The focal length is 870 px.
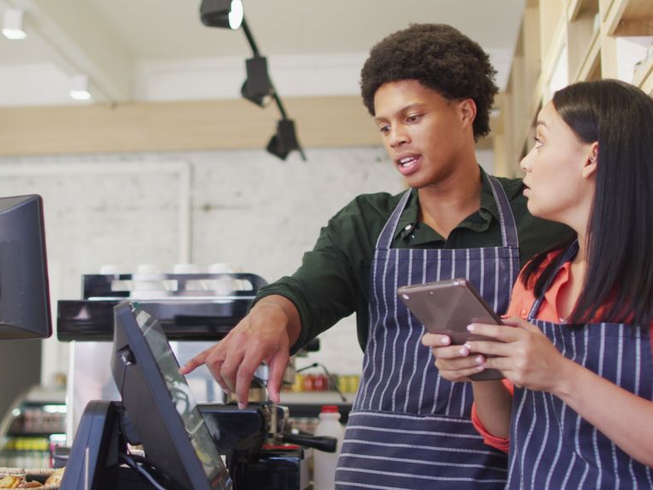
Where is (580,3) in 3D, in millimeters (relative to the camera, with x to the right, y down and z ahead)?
(827, -789, 2892)

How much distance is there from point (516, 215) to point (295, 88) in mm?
4808

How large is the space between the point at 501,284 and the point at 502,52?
495 centimetres

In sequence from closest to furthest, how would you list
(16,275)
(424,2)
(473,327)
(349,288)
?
(473,327), (16,275), (349,288), (424,2)

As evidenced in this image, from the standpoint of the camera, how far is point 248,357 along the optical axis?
4.55 feet

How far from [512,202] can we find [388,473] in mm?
644

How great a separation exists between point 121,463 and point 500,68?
553 centimetres

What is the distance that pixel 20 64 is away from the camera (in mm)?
6657

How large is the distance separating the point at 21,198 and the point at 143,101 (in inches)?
208

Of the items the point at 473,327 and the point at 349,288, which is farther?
the point at 349,288

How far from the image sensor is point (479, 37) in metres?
6.27

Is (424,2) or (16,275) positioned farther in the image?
(424,2)

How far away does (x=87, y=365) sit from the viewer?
2.36 m

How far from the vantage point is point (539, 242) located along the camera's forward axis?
6.12 ft

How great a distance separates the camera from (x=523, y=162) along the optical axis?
1489 mm

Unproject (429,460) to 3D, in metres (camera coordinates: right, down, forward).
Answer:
(0.20, 0.42, 1.73)

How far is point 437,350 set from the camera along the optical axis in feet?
4.29

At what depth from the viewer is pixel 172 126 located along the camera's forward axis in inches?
254

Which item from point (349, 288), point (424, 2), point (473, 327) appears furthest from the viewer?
point (424, 2)

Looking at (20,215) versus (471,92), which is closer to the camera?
(20,215)

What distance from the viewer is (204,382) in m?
2.27

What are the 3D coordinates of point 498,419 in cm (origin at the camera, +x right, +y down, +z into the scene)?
(30, 31, 154)

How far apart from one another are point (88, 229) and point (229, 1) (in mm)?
3435
